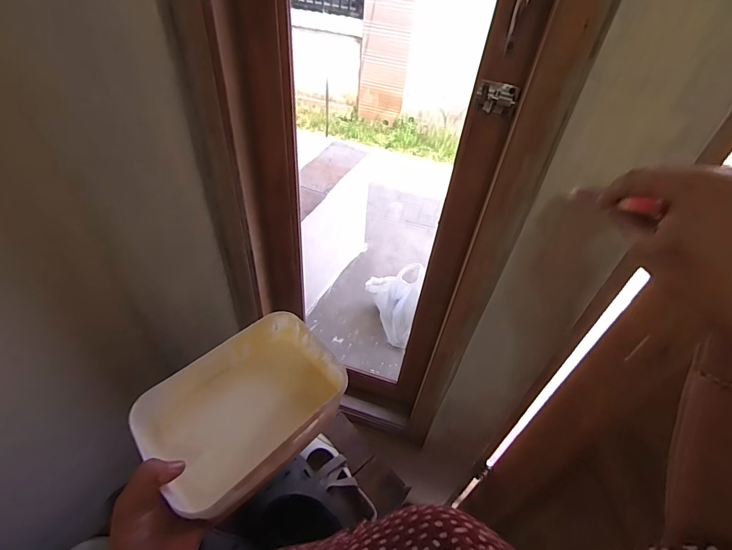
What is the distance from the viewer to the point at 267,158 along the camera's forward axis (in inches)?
23.81

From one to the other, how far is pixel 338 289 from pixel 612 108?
1.417 metres

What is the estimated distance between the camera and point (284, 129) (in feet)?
1.951

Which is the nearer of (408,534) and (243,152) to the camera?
(408,534)

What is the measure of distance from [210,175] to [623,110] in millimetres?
539

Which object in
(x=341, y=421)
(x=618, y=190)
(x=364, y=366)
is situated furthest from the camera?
(x=364, y=366)

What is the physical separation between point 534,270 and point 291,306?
1.686ft

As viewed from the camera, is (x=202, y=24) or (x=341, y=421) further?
(x=341, y=421)

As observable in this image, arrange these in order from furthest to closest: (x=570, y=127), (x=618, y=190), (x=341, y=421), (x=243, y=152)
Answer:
1. (x=341, y=421)
2. (x=243, y=152)
3. (x=570, y=127)
4. (x=618, y=190)

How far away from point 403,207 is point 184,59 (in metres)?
2.057

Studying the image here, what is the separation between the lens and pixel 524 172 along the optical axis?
0.449m

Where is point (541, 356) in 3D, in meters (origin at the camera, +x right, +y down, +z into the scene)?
(0.288, 0.134, 0.614)

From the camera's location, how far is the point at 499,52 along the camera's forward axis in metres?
0.444

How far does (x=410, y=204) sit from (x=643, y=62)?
7.194ft

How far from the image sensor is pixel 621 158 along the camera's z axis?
38.4 centimetres

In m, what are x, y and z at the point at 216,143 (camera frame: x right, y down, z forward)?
(-0.221, -0.194, 0.554)

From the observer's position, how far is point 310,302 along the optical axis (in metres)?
1.566

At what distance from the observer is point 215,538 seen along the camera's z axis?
527 millimetres

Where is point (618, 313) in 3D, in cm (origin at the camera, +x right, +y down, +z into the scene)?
(35.7, 5.4, 52.9)

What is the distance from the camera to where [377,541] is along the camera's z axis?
30.8 centimetres

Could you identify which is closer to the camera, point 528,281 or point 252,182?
point 528,281

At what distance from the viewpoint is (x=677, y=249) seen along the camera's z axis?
0.233 meters

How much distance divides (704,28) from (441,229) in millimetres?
374
